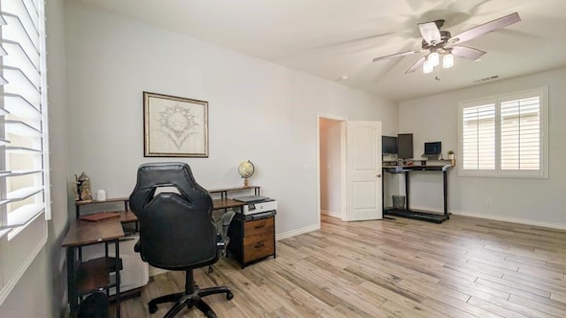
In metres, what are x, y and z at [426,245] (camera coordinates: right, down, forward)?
(2.07, 1.26, 3.44)

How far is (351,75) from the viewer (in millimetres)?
4314

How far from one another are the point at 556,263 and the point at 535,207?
216cm

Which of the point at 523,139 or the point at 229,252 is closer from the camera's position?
the point at 229,252

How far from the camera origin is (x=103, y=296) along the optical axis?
1.81 metres

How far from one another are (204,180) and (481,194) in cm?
546

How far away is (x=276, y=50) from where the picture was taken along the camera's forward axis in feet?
11.0

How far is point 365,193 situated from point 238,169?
2.97 metres

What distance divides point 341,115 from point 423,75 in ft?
5.15

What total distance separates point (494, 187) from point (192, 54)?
5955 millimetres

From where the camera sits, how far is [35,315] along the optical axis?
3.76 feet

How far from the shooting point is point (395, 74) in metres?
4.27

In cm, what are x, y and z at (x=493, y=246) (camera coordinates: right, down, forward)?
(297, 124, 335)

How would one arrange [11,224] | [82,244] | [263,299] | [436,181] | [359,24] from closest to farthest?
1. [11,224]
2. [82,244]
3. [263,299]
4. [359,24]
5. [436,181]

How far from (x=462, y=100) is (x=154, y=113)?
233 inches

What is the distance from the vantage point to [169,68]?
2.82 m

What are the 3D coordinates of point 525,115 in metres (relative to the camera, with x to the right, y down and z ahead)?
(4.49, -0.81, 4.44)

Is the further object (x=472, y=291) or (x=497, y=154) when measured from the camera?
(x=497, y=154)

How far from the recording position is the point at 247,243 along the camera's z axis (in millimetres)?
2833

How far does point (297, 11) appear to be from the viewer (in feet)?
8.07

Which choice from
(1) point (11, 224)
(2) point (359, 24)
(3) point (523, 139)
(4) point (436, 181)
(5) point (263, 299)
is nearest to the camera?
(1) point (11, 224)

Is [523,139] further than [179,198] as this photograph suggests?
Yes

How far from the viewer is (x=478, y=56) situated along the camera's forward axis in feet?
9.22
